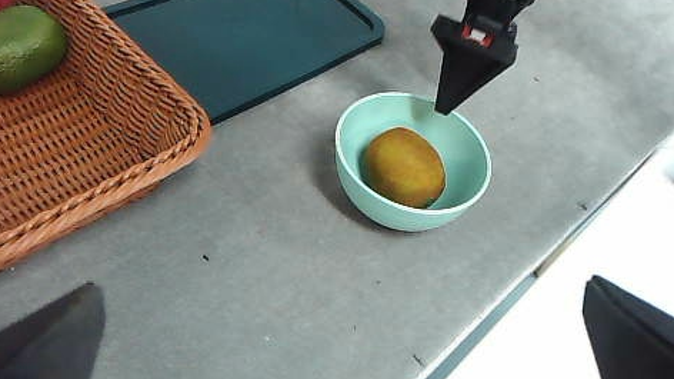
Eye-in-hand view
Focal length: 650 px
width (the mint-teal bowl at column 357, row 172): 11.9 cm.
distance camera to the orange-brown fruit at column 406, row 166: 48.3 cm.
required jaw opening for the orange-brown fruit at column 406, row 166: 6.6 cm.
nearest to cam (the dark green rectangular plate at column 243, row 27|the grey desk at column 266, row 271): The grey desk.
